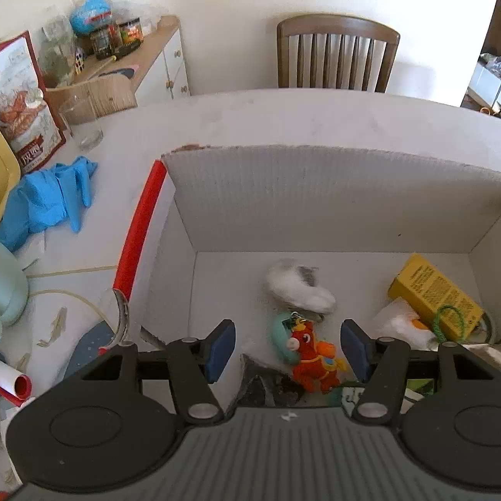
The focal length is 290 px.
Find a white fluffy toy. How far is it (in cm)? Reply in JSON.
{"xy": [299, 285], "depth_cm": 19.4}
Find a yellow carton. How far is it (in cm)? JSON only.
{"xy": [436, 293], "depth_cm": 17.9}
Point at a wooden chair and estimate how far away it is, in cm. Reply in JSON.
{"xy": [338, 25], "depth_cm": 68.3}
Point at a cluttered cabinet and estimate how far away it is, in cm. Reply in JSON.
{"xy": [145, 50], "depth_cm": 46.0}
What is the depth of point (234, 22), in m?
0.682
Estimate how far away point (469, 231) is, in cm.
21.6
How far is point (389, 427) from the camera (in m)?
0.055
